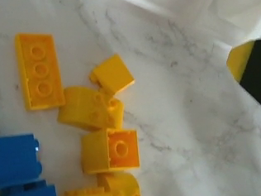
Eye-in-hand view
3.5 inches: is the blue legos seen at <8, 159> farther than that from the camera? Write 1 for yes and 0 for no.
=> 1
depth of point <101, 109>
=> 28.8 centimeters
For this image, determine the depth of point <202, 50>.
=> 44.8 centimeters
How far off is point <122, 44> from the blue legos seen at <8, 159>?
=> 18.1 centimeters
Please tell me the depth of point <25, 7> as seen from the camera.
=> 28.8 centimeters
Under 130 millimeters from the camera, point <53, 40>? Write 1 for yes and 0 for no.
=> 0
